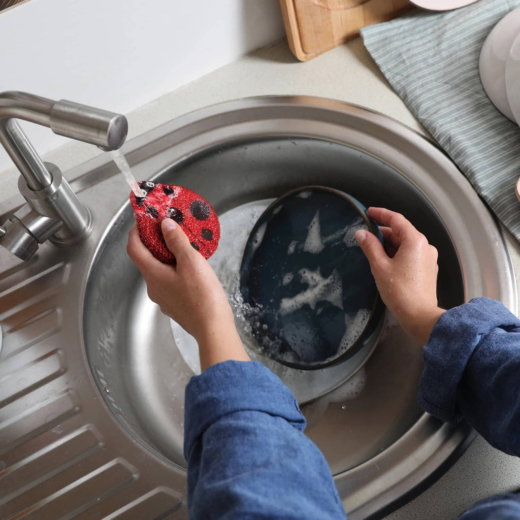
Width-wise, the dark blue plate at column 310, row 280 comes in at 21.2 centimetres.
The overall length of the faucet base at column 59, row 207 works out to 9.1 centimetres.
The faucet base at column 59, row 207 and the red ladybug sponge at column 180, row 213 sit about 13.4 centimetres from each other.
